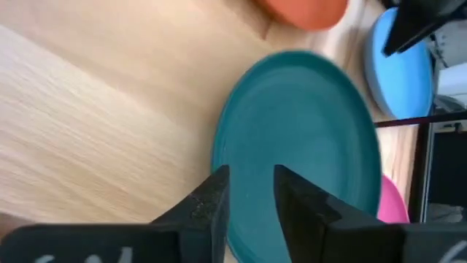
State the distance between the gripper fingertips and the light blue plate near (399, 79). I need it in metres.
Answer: 0.449
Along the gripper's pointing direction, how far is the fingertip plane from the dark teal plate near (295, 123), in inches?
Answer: 4.7
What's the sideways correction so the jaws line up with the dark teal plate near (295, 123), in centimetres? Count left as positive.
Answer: -5.0
